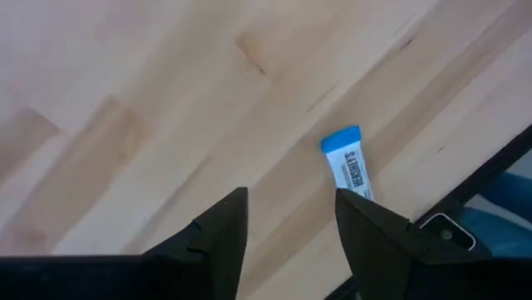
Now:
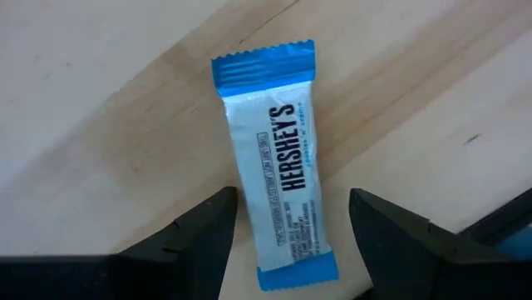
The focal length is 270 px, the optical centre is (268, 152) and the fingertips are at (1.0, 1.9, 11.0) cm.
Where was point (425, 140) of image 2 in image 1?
[416, 153]
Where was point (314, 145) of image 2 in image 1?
[364, 165]
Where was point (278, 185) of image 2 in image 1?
[352, 184]
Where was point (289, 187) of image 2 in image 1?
[356, 185]
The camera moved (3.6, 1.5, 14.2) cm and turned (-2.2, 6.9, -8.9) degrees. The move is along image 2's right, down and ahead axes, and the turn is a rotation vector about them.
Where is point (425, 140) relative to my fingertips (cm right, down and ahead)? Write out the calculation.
Same point in image 1: (416, 153)
Lens distortion: small
With the camera's turn undone = (416, 153) rotated by (2.2, -6.9, 8.9) degrees = (375, 162)
Shift in x = 375 − 425 = -50 px
Pixels from centre = 375 − 268 = 107 px
Depth = (focal length × move right − pixels from centre × move ahead) / shift = (270 × 3.6 − 107 × 14.2) / (-50) = (972 − 1519.4) / (-50) = -547.4 / (-50) = 10.9 cm
Right of the camera = (x − centre x) × depth / focal length = (425 − 268) × 10.9 / 270 = 6.3 cm
Down from the camera = (y − centre y) × depth / focal length = (140 − 152) × 10.9 / 270 = -0.5 cm
From the fingertips = (right, down, depth) − fingertips = (6.3, -0.5, 10.9) − (1.0, 1.9, 11.0) = (5.3, -2.4, -0.1) cm
Between the fingers? no
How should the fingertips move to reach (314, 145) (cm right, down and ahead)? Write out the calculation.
Same point in image 1: (364, 165)
Lens distortion: small
With the camera's turn undone = (364, 165) rotated by (2.2, -6.9, 8.9) degrees = (326, 166)
Shift in y = 166 − 145 = 21 px
Pixels from centre = 166 − 152 = 14 px
Depth = (focal length × move down − pixels from centre × move ahead) / shift = (270 × 1.5 − 14 × 14.2) / 21 = (405 − 198.8) / 21 = 206.2 / 21 = 9.8 cm
Right of the camera = (x − centre x) × depth / focal length = (314 − 268) × 9.8 / 270 = 1.7 cm
Down from the camera = (y − centre y) × depth / focal length = (145 − 152) × 9.8 / 270 = -0.3 cm
From the fingertips = (right, down, depth) − fingertips = (1.7, -0.3, 9.8) − (1.0, 1.9, 11.0) = (0.7, -2.2, -1.2) cm
Between the fingers? no
